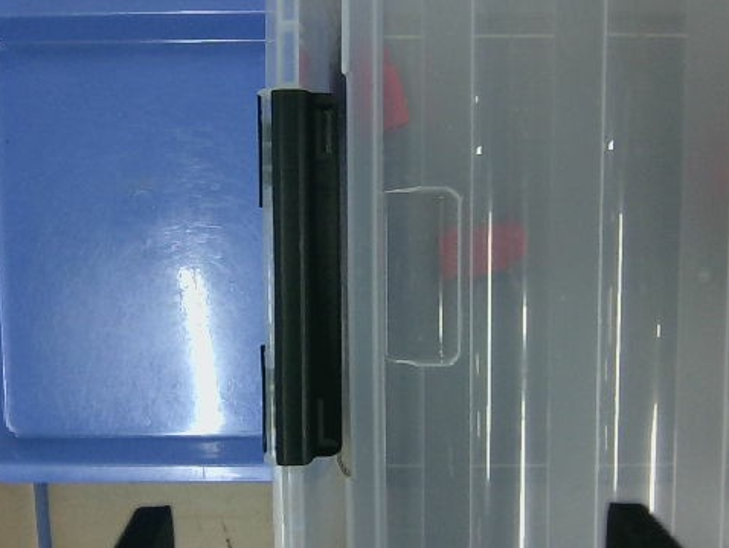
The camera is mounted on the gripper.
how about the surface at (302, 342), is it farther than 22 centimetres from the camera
yes
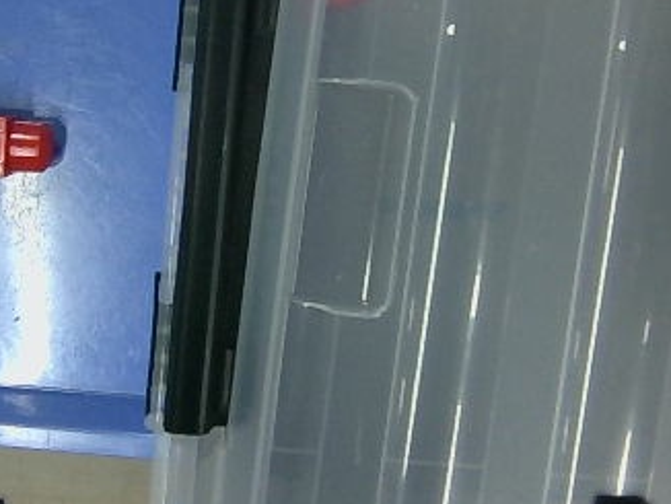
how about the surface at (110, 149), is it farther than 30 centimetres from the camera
yes
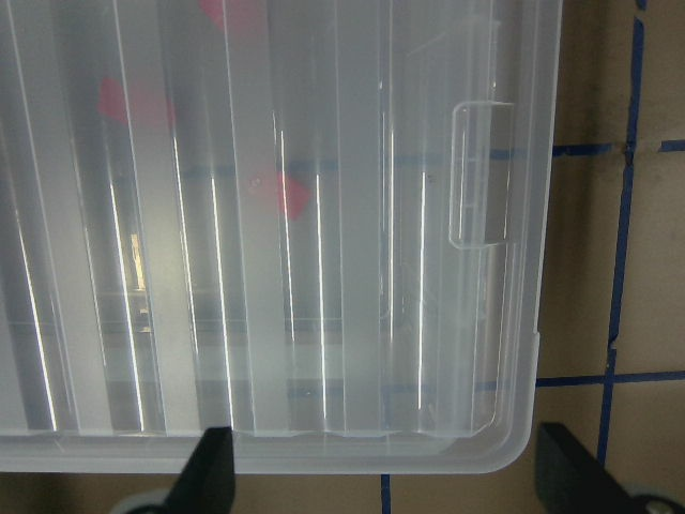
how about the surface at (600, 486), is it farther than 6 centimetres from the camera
yes
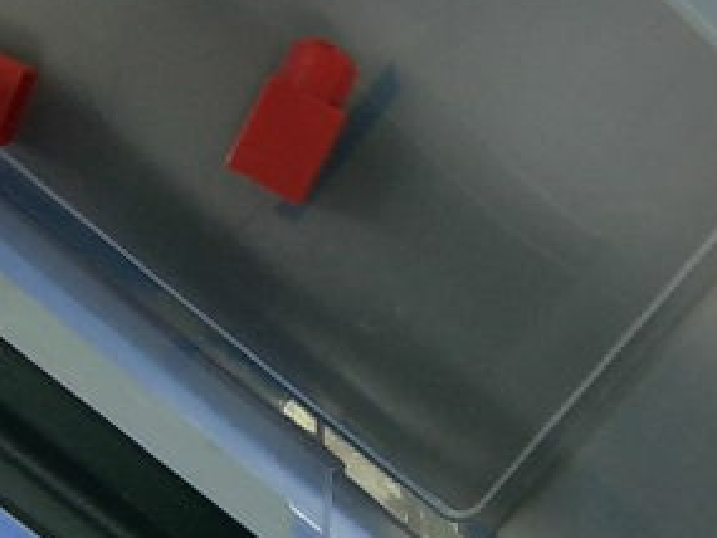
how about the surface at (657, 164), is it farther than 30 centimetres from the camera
yes
